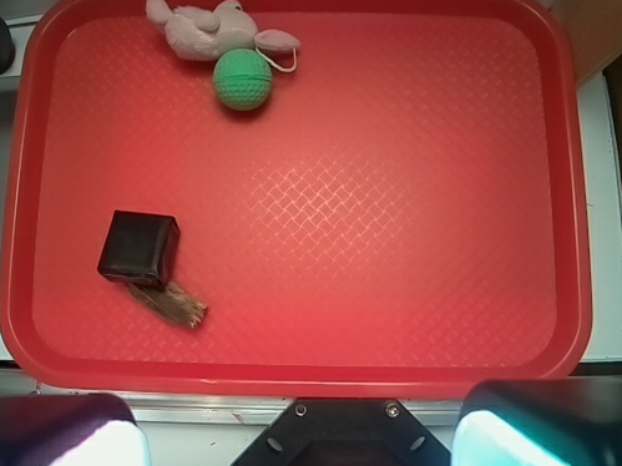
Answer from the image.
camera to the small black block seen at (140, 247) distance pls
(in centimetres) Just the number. 27.2
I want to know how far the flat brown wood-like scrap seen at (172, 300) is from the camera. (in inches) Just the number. 11.2
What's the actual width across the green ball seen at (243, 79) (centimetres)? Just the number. 4.2
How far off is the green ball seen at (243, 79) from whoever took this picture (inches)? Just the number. 11.4
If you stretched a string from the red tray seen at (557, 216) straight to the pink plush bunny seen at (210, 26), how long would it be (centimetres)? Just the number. 28.9
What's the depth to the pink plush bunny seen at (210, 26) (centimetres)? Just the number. 29.0
